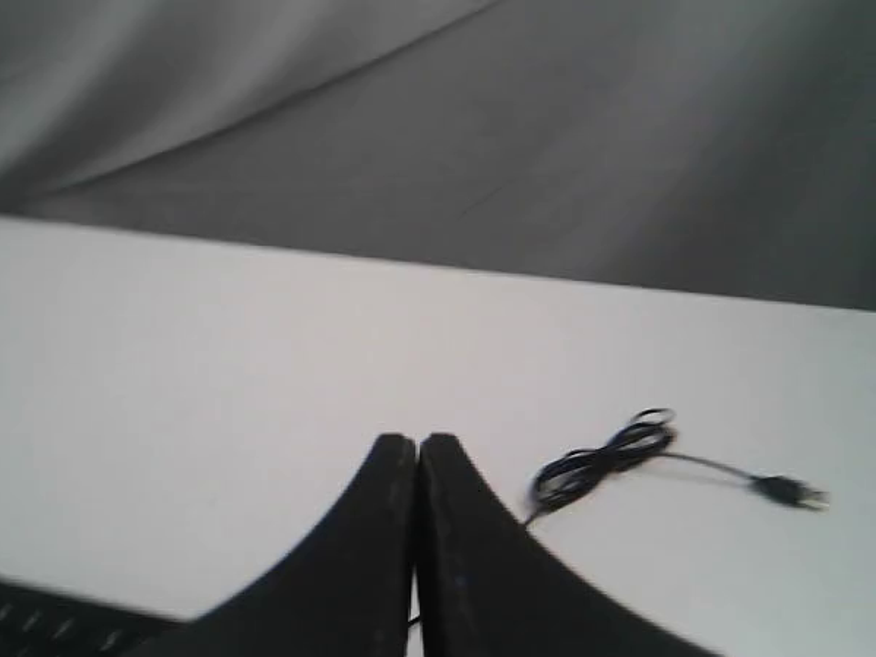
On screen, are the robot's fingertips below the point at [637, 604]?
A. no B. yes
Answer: A
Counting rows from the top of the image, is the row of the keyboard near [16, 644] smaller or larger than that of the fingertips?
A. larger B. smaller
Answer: A
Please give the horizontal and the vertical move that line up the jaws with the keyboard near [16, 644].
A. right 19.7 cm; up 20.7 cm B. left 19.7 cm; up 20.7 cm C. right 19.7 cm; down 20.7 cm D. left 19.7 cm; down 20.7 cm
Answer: D
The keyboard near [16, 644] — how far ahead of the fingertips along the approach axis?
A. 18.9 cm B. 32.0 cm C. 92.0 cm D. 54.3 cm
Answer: A
